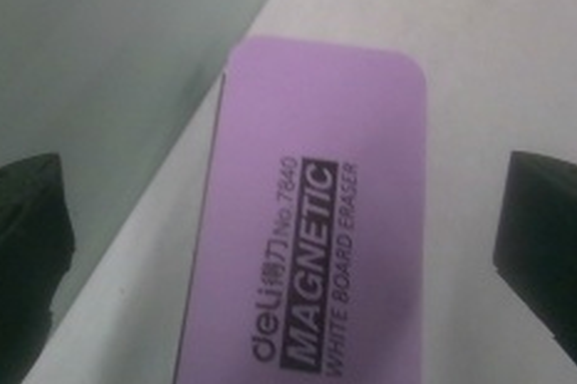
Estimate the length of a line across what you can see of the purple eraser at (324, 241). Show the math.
Physical size ≈ 5.0 cm
Edges: (198, 239), (420, 244)
Size in the image = √((420 - 198)² + (244 - 239)²) = 222 px
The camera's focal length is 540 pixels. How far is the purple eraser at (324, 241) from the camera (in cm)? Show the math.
Depth = focal length × physical size / size in the image = 540 × 5.0 / 222 = 12.2 cm
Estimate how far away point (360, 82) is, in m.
0.136
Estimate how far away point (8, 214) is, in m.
0.073
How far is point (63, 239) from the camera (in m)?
0.088
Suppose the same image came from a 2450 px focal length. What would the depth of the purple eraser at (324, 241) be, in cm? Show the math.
Depth = focal length × physical size / size in the image = 2450 × 5.0 / 222 = 55.2 cm
